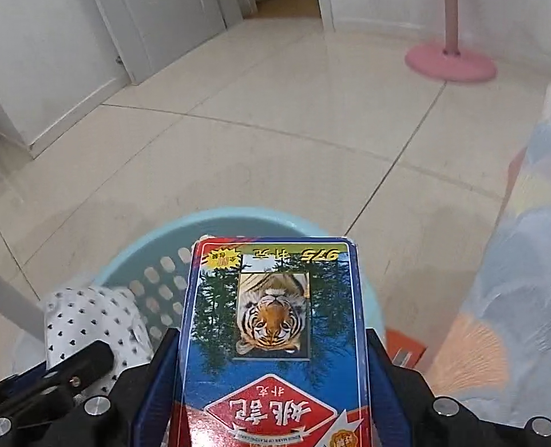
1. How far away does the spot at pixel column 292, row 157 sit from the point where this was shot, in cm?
The spot at pixel column 292, row 157 sits about 92.4 cm away.
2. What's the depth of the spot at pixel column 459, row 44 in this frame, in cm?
121.3 cm or so.
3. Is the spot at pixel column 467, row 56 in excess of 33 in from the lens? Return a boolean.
true
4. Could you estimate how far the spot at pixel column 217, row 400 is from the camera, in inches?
About 3.6 in from the camera.
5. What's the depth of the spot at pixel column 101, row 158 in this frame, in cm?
Estimated at 120.7 cm.
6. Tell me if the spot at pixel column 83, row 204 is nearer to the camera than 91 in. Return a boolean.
true
